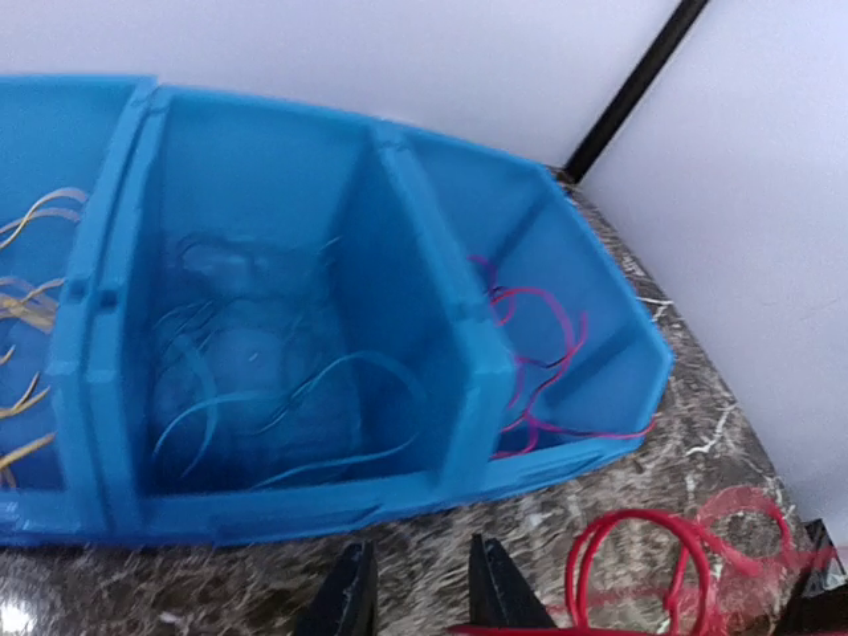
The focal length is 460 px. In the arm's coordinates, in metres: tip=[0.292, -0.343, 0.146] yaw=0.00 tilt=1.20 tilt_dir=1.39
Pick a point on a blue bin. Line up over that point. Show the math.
Blue bin: at (69, 129)
Where the gripper would land: (301, 610)
Offset right in the picture ≈ -0.206 m
Offset up in the picture ≈ 0.204 m
Picture right, in the arm's axes = (cos(yaw), sin(yaw)) = (cos(0.00), sin(0.00)) = (1.000, 0.000)
Picture up, in the arm's axes = (-sin(yaw), cos(yaw)) = (0.000, 1.000)
Move = offset right * picture right + offset up * picture up = -0.206 * (1.000, 0.000) + 0.204 * (0.000, 1.000) = (-0.206, 0.204) m
New position = tip + move = (0.292, -0.343) + (-0.206, 0.204) = (0.086, -0.139) m
Distance to move = sqrt((-0.206)^2 + 0.204^2) = 0.290 m
Lined up to begin with (within 0.02 m)? 0.290 >= 0.02, so no
